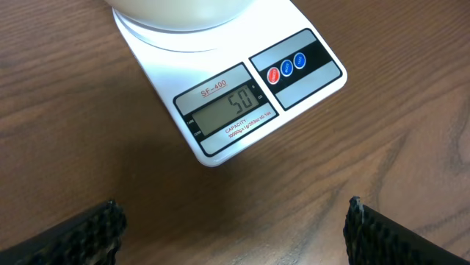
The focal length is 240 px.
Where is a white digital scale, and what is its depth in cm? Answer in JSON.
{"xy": [240, 73], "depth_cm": 19.7}
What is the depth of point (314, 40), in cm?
21.3
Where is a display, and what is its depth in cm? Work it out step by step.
Position in the image: (233, 105)
Opposite edges: (198, 125), (253, 93)
Apparent size = sqrt((253 - 198)**2 + (125 - 93)**2) = 64 px
Actual size ~ 5.1 cm
Depth = focal length * actual size / apparent size = 240 * 5.1 / 64 = 19.1 cm
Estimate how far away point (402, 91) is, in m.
0.224
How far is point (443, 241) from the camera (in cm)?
18.1
